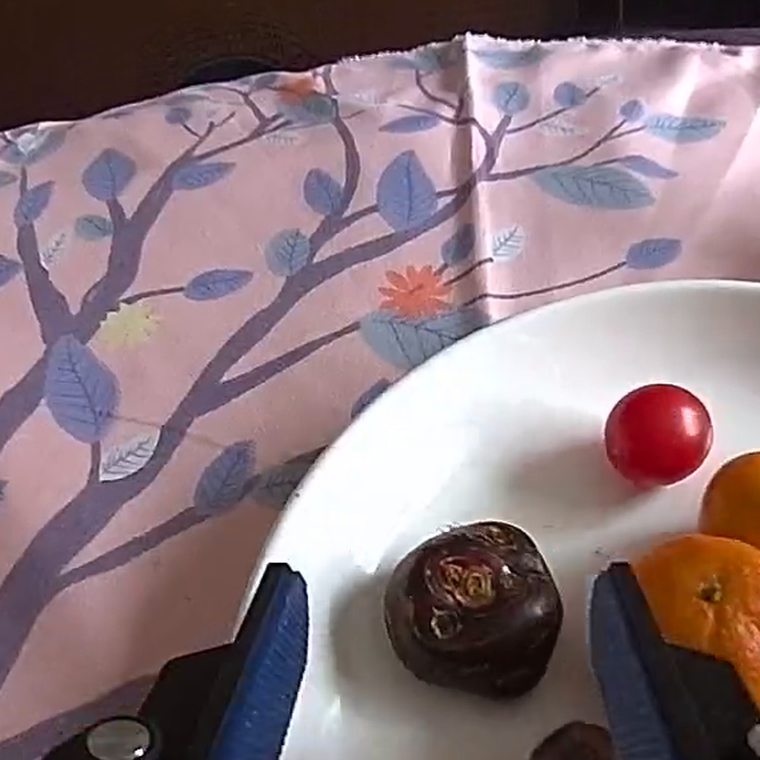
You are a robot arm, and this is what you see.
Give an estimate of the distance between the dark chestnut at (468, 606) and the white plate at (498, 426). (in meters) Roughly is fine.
0.06 m
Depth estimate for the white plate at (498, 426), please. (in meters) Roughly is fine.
0.23 m
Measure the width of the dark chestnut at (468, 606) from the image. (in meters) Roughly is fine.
0.04 m
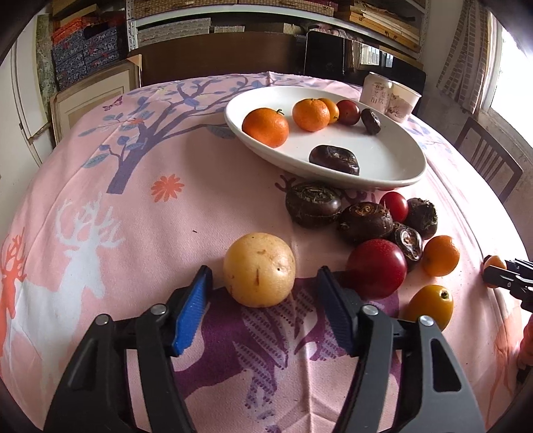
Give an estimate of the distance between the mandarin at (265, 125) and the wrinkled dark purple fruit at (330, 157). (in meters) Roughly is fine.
0.06 m
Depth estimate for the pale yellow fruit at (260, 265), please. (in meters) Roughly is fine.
0.10 m
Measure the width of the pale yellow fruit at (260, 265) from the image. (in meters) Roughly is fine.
0.04 m
